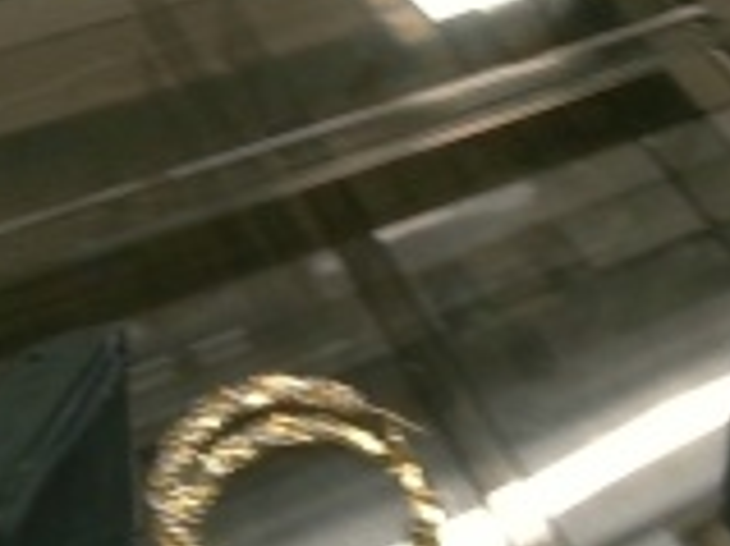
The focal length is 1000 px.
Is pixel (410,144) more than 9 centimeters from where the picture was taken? Yes
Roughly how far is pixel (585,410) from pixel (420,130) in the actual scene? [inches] Roughly 5 inches
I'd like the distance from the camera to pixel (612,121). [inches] Roughly 7 inches
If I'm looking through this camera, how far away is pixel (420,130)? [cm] Roughly 17 centimeters
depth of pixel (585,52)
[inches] Roughly 7 inches
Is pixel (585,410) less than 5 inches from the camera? No
